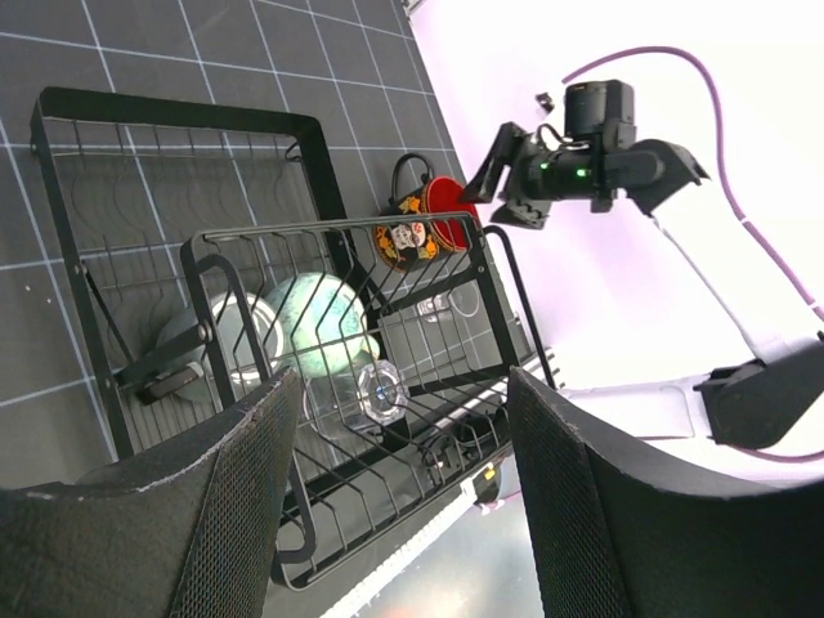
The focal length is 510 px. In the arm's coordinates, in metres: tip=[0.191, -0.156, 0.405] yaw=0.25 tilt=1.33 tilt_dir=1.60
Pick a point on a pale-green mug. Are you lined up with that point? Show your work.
Pale-green mug: at (310, 322)
Going straight down, the gripper lands at: (88, 456)
Error right in the image ≈ 0.138 m
Error up in the image ≈ 0.124 m
Image right, in the arm's axes = (cos(yaw), sin(yaw)) = (cos(0.25), sin(0.25)) = (0.969, 0.247)
Image up, in the arm's axes = (-sin(yaw), cos(yaw)) = (-0.247, 0.969)
Move = error right × image right + error up × image up = 0.138 × (0.969, 0.247) + 0.124 × (-0.247, 0.969) = (0.103, 0.154) m
New position = tip + move = (0.191, -0.156) + (0.103, 0.154) = (0.294, -0.002) m
Length of the move = √(0.103² + 0.154²) = 0.185 m
Lined up (within 0.02 m)? 0.185 ≥ 0.02, so no
